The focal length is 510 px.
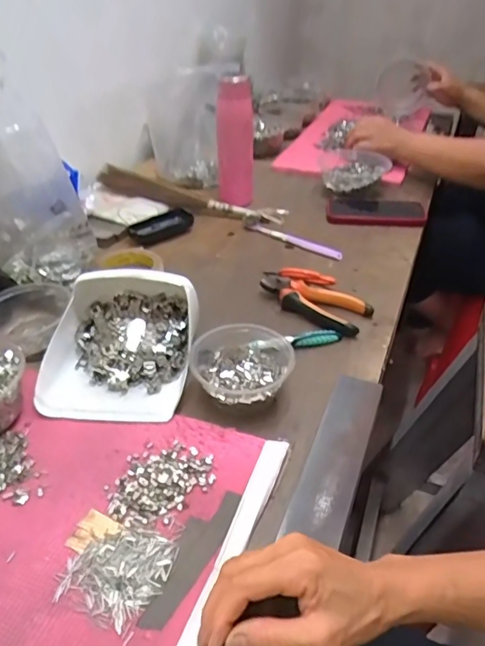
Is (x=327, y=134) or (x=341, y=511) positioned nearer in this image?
(x=341, y=511)

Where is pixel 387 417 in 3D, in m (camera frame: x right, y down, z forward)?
(0.437, 0.284, 1.532)

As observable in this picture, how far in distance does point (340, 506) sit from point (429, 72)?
4.414 feet

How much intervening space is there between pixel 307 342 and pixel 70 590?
35.9 cm

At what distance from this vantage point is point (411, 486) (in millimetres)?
1098

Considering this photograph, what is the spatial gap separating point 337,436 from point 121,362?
0.785ft

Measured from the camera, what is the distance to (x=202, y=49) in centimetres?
132.3

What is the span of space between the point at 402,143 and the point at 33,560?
0.957 meters

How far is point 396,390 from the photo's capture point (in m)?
1.489

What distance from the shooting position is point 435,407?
0.916 metres

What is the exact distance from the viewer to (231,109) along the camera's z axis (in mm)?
850

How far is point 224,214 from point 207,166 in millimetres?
164

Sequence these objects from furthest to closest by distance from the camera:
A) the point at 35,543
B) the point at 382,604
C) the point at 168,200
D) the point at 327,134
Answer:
the point at 327,134, the point at 168,200, the point at 35,543, the point at 382,604

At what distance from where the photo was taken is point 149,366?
0.551 m

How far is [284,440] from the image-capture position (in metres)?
0.498

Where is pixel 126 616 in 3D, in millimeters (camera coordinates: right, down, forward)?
(-83, 209, 362)

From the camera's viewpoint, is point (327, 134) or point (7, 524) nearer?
point (7, 524)

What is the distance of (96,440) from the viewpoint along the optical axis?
0.493m

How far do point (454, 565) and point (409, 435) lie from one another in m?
0.636

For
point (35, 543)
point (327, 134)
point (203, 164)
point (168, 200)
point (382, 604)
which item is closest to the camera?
point (382, 604)

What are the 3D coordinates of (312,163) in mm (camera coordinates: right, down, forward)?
(141, -319, 1019)

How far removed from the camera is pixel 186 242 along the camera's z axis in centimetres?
83.1

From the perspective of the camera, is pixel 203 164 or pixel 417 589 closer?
pixel 417 589
